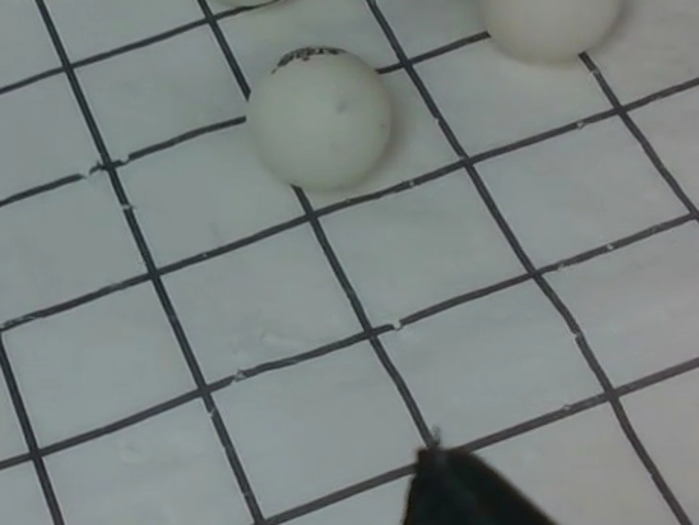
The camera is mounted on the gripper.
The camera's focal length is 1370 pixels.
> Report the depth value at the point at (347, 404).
0.366 metres.
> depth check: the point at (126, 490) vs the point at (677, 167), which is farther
The point at (677, 167).
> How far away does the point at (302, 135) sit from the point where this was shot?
0.375 metres.
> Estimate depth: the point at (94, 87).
0.413 metres.
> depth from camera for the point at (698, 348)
0.379 metres.
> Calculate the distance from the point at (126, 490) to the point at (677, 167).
0.180 metres.
